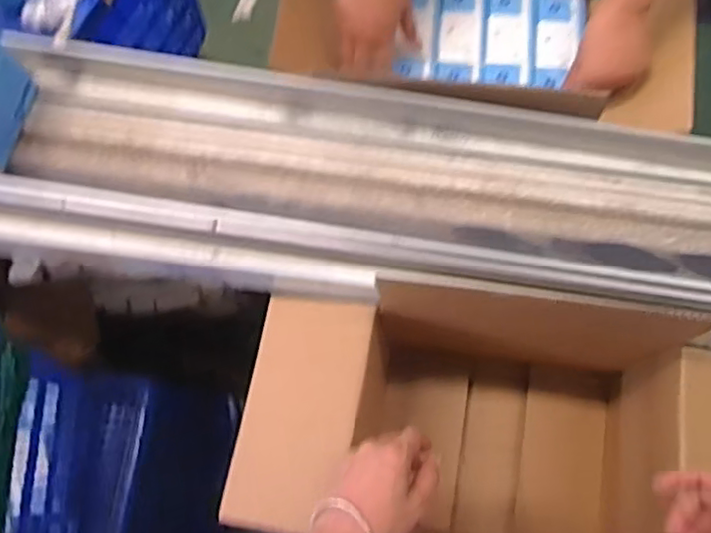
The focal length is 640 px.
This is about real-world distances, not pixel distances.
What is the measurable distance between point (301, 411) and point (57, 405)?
495 millimetres

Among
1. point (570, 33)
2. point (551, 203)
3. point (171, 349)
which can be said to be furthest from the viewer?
point (171, 349)

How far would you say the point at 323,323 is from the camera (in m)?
0.707

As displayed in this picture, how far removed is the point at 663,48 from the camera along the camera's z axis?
72.5 centimetres

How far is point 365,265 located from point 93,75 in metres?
0.381

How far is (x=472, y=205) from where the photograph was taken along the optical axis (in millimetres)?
660

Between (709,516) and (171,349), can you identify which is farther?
(171,349)

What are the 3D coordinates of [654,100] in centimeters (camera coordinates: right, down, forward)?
(35.5, -19.7, 72.2)

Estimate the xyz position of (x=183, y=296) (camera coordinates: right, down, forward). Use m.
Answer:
(-0.343, 0.061, 1.340)

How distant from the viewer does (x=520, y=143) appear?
2.227ft

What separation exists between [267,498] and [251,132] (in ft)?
1.256

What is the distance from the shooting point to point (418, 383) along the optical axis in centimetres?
90.2

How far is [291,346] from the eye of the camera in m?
0.709

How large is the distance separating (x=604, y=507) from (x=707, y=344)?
32.5 cm

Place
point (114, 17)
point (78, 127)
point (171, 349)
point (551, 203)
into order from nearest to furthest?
1. point (551, 203)
2. point (78, 127)
3. point (114, 17)
4. point (171, 349)

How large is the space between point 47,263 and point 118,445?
48.7cm

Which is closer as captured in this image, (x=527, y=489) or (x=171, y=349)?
(x=527, y=489)

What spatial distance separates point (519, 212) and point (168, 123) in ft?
1.279

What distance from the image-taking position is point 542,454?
871 millimetres

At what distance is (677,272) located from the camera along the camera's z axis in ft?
2.024

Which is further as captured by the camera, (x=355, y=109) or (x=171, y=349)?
(x=171, y=349)

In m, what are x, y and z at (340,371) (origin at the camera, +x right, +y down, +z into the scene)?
(-0.015, 0.113, 0.692)

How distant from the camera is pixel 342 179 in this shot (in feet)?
2.223
